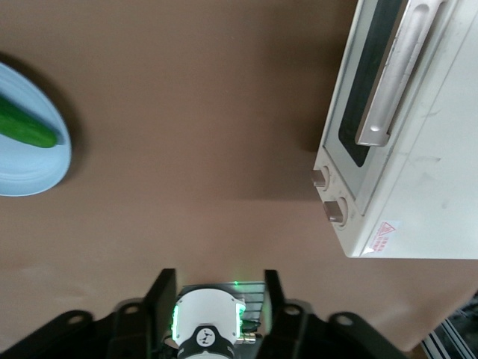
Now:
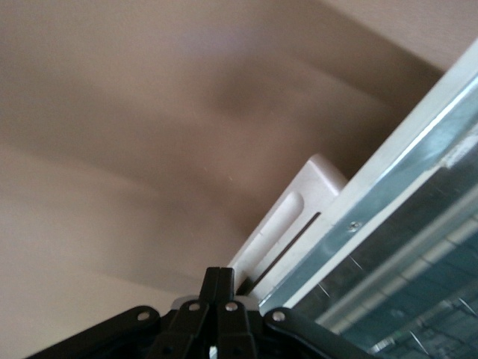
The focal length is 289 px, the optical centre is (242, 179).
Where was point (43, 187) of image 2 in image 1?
[134, 93]
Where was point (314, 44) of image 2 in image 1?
out of view
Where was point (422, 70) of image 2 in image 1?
out of view
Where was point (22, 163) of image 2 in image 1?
[119, 80]
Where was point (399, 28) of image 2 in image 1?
out of view
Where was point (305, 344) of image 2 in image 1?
on the gripper
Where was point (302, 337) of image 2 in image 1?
on the gripper
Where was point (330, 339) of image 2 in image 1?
on the gripper
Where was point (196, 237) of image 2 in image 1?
[230, 92]
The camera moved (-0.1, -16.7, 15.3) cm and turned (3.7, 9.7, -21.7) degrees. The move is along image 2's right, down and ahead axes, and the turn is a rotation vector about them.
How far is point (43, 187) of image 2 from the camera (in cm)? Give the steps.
In image 1: (134, 93)
Lens distortion: small
Corrected for the turn = (134, 93) rotated by (-3.7, -9.7, 21.7) degrees = (118, 63)
Parallax in y = 63 - 187 = -124 px
Pixels from centre = 63 - 179 = -116 px
Depth = (focal length × move down - pixels from centre × move ahead) / parallax = (289 × (-16.7) - (-116) × 15.3) / (-124) = (-4826.3 - (-1774.8)) / (-124) = -3051.5 / (-124) = 24.6 cm
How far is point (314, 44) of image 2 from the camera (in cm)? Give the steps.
In image 1: out of view, so can't triangulate
Depth by eye ≈ 18.3 cm
